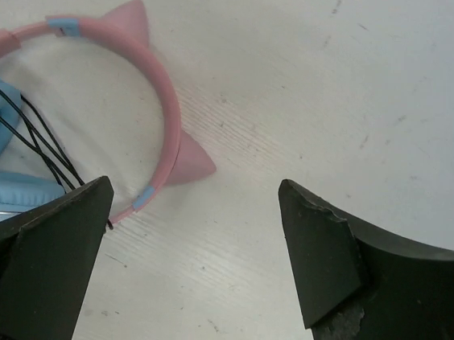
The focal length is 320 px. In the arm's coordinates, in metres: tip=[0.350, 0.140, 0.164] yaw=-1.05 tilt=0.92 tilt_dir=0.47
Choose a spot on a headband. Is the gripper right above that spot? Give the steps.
Headband: at (171, 107)
Where the gripper would land: (190, 174)
Offset right in the image ≈ -0.018 m
Offset up in the image ≈ 0.061 m
Image right, in the arm's axes = (cos(yaw), sin(yaw)) = (cos(-1.05), sin(-1.05)) = (0.498, -0.867)
Image up, in the arm's axes = (-sin(yaw), cos(yaw)) = (0.867, 0.498)
Move = offset right × image right + offset up × image up = -0.018 × (0.498, -0.867) + 0.061 × (0.867, 0.498) = (0.044, 0.046) m
Target = tip + move = (0.350, 0.140) + (0.044, 0.046) = (0.394, 0.186) m
Distance to move = √(0.044² + 0.046²) = 0.064 m
Lined up (within 0.02 m)? 0.064 ≥ 0.02, so no
